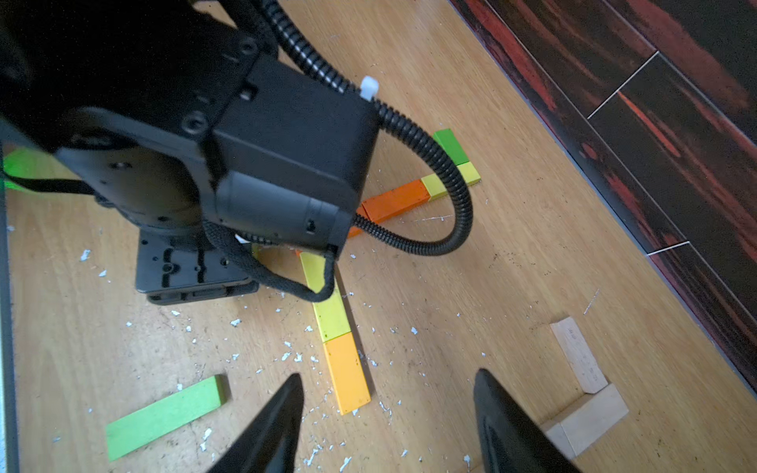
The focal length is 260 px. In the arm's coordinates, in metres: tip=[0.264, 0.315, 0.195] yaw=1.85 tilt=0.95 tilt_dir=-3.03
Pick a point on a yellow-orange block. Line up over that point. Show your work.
Yellow-orange block: at (348, 378)
Going straight down, the gripper lands at: (341, 380)
Error right in the picture: about 0.007 m
Error up in the picture: about 0.001 m
Picture right, in the arm's axes = (cos(yaw), sin(yaw)) = (cos(1.85), sin(1.85)) = (-0.276, 0.961)
Picture up, in the arm's axes = (-sin(yaw), cos(yaw)) = (-0.961, -0.276)
Move = error right * picture right + error up * picture up = 0.007 * (-0.276, 0.961) + 0.001 * (-0.961, -0.276) = (-0.003, 0.006) m
New position = tip + move = (0.264, 0.315) + (-0.003, 0.006) = (0.261, 0.321) m
Distance to move = sqrt((-0.003)^2 + 0.006^2) = 0.007 m
Lined up before the move (within 0.02 m)? 0.007 < 0.02, so yes
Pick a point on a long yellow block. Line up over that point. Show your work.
Long yellow block: at (329, 309)
Going straight down, the gripper lands at: (341, 380)
Error right in the picture: about -0.015 m
Error up in the picture: about 0.059 m
Picture right, in the arm's axes = (cos(yaw), sin(yaw)) = (cos(1.85), sin(1.85)) = (-0.276, 0.961)
Picture up, in the arm's axes = (-sin(yaw), cos(yaw)) = (-0.961, -0.276)
Move = error right * picture right + error up * picture up = -0.015 * (-0.276, 0.961) + 0.059 * (-0.961, -0.276) = (-0.053, -0.031) m
New position = tip + move = (0.264, 0.315) + (-0.053, -0.031) = (0.211, 0.284) m
Distance to move = sqrt((-0.053)^2 + (-0.031)^2) = 0.061 m
Lined up before the move (within 0.02 m)? 0.061 >= 0.02, so no
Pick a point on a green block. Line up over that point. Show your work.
Green block: at (174, 411)
Going straight down, the gripper lands at: (341, 380)
Error right in the picture: about -0.131 m
Error up in the picture: about -0.022 m
Picture right, in the arm's axes = (cos(yaw), sin(yaw)) = (cos(1.85), sin(1.85)) = (-0.276, 0.961)
Picture up, in the arm's axes = (-sin(yaw), cos(yaw)) = (-0.961, -0.276)
Move = error right * picture right + error up * picture up = -0.131 * (-0.276, 0.961) + (-0.022) * (-0.961, -0.276) = (0.057, -0.120) m
New position = tip + move = (0.264, 0.315) + (0.057, -0.120) = (0.321, 0.195) m
Distance to move = sqrt(0.057^2 + (-0.120)^2) = 0.133 m
Lined up before the move (within 0.02 m)? 0.133 >= 0.02, so no
